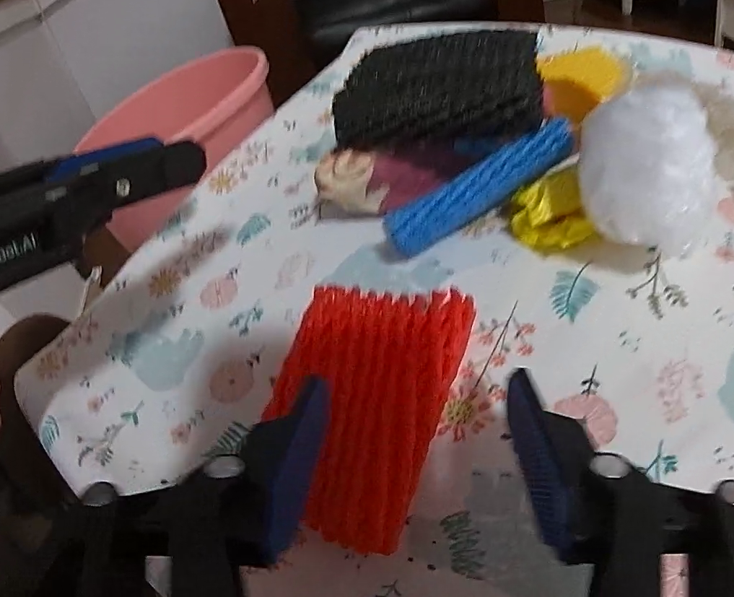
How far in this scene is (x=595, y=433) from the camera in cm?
12.6

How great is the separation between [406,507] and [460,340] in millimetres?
59

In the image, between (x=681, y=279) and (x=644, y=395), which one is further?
(x=681, y=279)

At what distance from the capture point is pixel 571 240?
0.546 ft

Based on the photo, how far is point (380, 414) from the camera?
0.448 feet

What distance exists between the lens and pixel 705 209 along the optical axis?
123 millimetres

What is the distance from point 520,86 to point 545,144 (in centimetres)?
2.6

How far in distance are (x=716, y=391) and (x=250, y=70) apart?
44.2 cm

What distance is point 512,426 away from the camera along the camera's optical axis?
109mm

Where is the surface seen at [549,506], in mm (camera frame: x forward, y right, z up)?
(74, 34, -41)

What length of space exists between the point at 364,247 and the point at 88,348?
6.68 inches

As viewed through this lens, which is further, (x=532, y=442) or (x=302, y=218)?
(x=302, y=218)

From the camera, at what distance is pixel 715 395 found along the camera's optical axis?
0.382ft

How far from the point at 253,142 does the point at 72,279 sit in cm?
95.1

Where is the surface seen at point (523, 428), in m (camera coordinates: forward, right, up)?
(0.100, 0.037, -0.032)

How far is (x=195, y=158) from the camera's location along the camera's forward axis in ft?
0.515

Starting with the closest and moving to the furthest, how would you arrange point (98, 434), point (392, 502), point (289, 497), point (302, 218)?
point (289, 497)
point (392, 502)
point (98, 434)
point (302, 218)

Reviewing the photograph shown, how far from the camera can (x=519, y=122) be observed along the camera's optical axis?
0.516 ft

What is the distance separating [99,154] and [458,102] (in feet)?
0.516

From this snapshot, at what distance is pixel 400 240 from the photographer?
0.577ft

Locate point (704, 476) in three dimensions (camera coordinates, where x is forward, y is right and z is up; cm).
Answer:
(10.2, 10.4, -6.0)

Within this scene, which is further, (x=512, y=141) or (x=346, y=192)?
(x=346, y=192)

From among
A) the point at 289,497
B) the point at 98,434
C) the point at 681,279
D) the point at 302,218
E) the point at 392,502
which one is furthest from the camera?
the point at 302,218
